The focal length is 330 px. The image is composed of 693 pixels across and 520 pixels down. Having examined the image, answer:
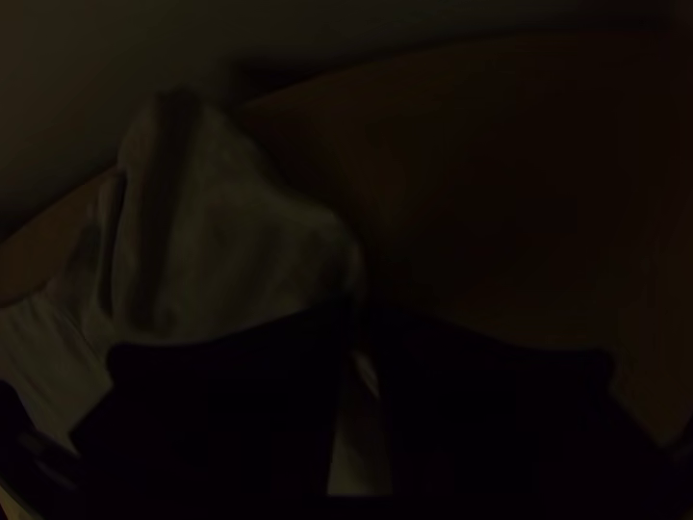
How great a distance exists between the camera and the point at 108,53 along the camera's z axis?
12.0 cm

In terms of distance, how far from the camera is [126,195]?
0.408ft

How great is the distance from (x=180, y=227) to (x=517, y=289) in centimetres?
13.3

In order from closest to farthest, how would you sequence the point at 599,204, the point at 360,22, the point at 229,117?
the point at 599,204 → the point at 229,117 → the point at 360,22

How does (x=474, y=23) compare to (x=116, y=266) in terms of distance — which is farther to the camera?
(x=474, y=23)

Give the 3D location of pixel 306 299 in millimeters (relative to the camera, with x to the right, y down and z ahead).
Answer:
(-13, 13, 107)

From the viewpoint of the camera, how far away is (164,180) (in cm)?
12.6

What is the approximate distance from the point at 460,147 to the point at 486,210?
28 millimetres

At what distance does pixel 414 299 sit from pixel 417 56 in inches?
4.46

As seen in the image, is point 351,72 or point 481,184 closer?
point 481,184

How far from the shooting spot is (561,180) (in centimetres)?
11.0

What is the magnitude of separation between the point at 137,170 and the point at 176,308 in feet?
0.211

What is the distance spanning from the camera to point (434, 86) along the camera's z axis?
0.129m

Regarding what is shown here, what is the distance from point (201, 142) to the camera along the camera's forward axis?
0.413ft

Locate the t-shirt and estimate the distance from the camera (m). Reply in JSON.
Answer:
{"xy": [228, 232], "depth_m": 0.116}

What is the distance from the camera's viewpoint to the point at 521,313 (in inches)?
4.20

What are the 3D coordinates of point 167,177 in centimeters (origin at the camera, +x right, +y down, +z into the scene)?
(-7.9, -3.4, 12.7)

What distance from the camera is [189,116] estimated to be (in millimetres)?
132
